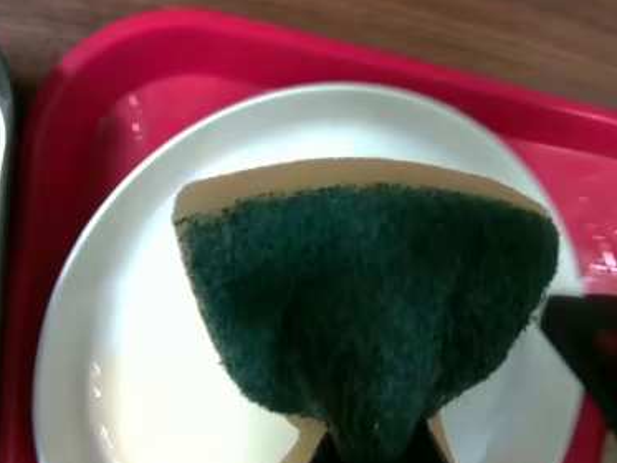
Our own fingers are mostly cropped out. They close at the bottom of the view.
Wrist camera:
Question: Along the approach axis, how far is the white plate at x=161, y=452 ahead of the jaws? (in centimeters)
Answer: Approx. 5.8 cm.

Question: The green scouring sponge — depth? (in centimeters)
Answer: Approx. 7.5 cm.

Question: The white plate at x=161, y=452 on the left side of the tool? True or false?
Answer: True.

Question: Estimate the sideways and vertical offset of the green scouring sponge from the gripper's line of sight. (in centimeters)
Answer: Left by 0.0 cm, up by 3.8 cm.

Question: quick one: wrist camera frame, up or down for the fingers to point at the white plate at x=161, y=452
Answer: Down.

